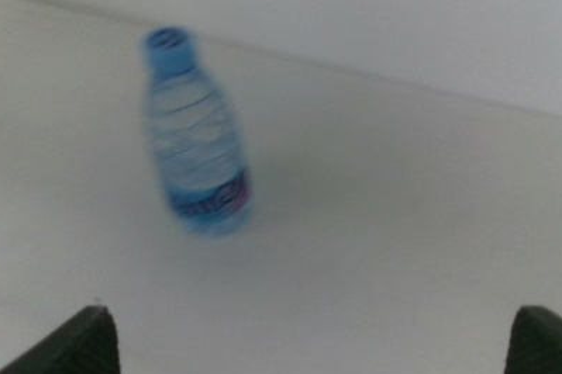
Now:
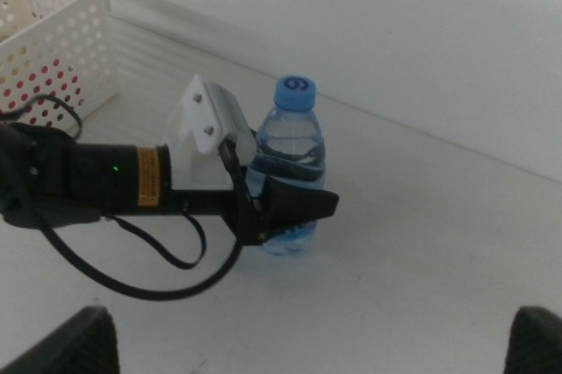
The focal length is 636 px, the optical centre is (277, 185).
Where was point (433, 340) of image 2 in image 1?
[384, 310]
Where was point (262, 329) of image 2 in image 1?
[183, 324]
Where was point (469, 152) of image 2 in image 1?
[404, 91]
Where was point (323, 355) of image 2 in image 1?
[258, 344]
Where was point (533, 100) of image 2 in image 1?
[469, 21]
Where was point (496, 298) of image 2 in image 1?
[451, 252]
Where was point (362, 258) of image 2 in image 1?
[295, 224]
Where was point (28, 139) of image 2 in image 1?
moved
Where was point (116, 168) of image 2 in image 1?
moved
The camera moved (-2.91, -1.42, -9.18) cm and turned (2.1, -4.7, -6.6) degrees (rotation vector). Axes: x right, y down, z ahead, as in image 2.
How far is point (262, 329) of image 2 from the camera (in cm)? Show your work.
Match in image 1: (183, 324)
Lens distortion: small
Without the rotation = (183, 324) rotated by (-2.1, 4.7, 6.6) degrees = (219, 338)
Disparity in x = 219 - 262 = -43 px
Pixels from centre = 219 - 277 = -58 px
Depth = (focal length * move right - pixels from centre * move ahead) / disparity = (636 * (-2.91) - (-58) * (-9.18)) / (-43) = (-1850.76 - 532.44) / (-43) = -2383.2 / (-43) = 55.4 cm
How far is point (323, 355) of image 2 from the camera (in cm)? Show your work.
Match in image 1: (258, 344)
Lens distortion: small
Without the rotation = (258, 344) rotated by (-2.1, 4.7, 6.6) degrees = (290, 369)
Disparity in x = 290 - 323 = -33 px
Pixels from centre = 290 - 277 = 13 px
Depth = (focal length * move right - pixels from centre * move ahead) / disparity = (636 * (-2.91) - 13 * (-9.18)) / (-33) = (-1850.76 - (-119.34)) / (-33) = -1731.42 / (-33) = 52.5 cm
